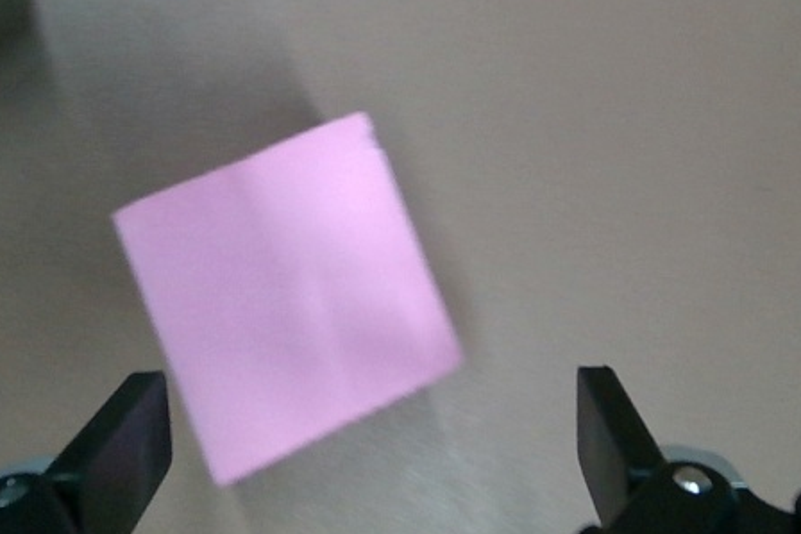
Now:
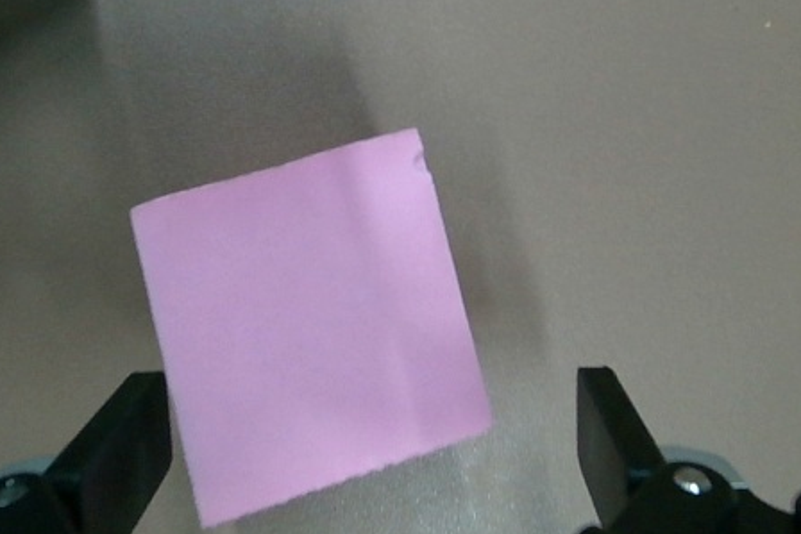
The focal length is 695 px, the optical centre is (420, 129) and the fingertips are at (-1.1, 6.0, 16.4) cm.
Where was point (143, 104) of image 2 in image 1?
[102, 123]
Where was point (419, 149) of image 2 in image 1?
[370, 129]
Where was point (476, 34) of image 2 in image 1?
[404, 24]
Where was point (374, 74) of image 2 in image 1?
[315, 71]
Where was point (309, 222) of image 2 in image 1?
[280, 204]
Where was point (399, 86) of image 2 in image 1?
[339, 80]
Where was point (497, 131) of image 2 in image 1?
[436, 109]
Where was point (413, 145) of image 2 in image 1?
[365, 126]
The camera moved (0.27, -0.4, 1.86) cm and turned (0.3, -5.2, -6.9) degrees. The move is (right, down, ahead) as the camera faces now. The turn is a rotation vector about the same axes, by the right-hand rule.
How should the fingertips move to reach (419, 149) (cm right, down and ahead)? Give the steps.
In image 1: (370, 129)
Lens distortion: small
Without the rotation = (370, 129) rotated by (-0.3, 5.2, 6.9) degrees = (433, 130)
Disparity in y = 130 - 149 = -19 px
Pixels from centre = 130 - 129 = 1 px
Depth = (focal length * move down - pixels from centre * move ahead) / disparity = (695 * (-0.4) - 1 * 1.86) / (-19) = (-278 - 1.86) / (-19) = -279.86 / (-19) = 14.7 cm
Right of the camera = (x - centre x) * depth / focal length = (419 - 420) * 14.7 / 695 = 0.0 cm
Down from the camera = (y - centre y) * depth / focal length = (149 - 129) * 14.7 / 695 = 0.4 cm
Offset = (right, down, depth) - fingertips = (0.0, 0.4, 14.7) - (-1.1, 6.0, 16.4) = (1.1, -5.6, -1.7) cm
Would the fingertips close on that exact spot? no
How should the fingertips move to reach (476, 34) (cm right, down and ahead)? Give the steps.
In image 1: (404, 24)
Lens distortion: small
Without the rotation = (404, 24) rotated by (-0.3, 5.2, 6.9) degrees = (480, 30)
Disparity in x = 480 - 476 = 4 px, too small to triangulate
Depth ≈ 21.1 cm
Right of the camera = (x - centre x) * depth / focal length = (476 - 420) * 21.1 / 695 = 1.7 cm
Down from the camera = (y - centre y) * depth / focal length = (34 - 129) * 21.1 / 695 = -2.9 cm
Offset = (right, down, depth) - fingertips = (1.7, -2.9, 21.1) - (-1.1, 6.0, 16.4) = (2.8, -8.9, 4.7) cm
Would the fingertips close on that exact spot? no
